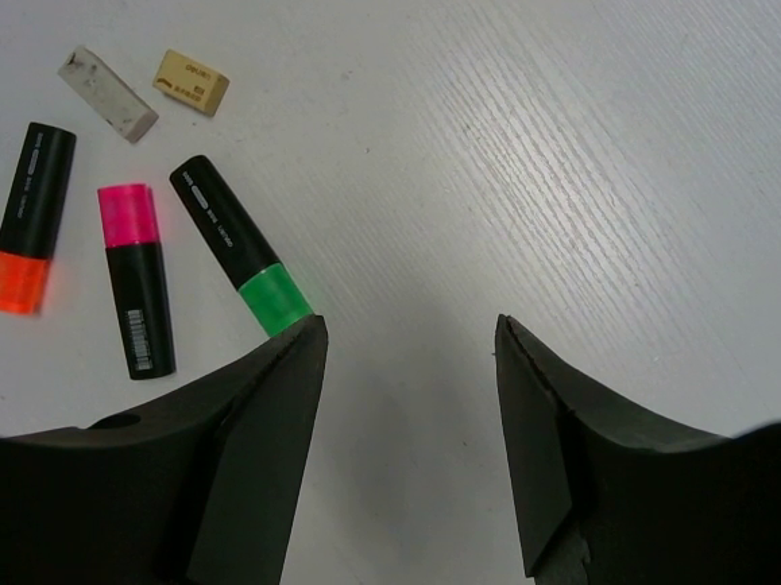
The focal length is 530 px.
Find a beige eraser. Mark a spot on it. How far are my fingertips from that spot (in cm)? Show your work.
Where the fingertips would meet: pixel (409, 328), depth ≈ 14.9 cm
Beige eraser: pixel (184, 78), depth ≈ 27.5 cm
Ahead = object depth - fingertip depth = 27.5 - 14.9 = 12.6 cm
Right of the fingertips ≈ -12.4 cm
Down from the fingertips ≈ -11.7 cm
Total distance = sqrt(ahead^2 + right^2 + down^2) = sqrt(12.6^2 + (-12.4)^2 + (-11.7)^2) = 21.2 cm
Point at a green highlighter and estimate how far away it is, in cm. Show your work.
Location: (262, 281)
Edge pixels: (217, 259), (258, 231)
Size in pixels = sqrt((258 - 217)^2 + (259 - 231)^2) = 50 px
True size ≈ 2.6 cm
Distance from the camera = focal length * true size / size in pixels = 530 * 2.6 / 50 = 27.6 cm
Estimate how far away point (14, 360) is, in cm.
30.1
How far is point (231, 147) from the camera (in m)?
0.286
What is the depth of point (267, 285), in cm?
26.9
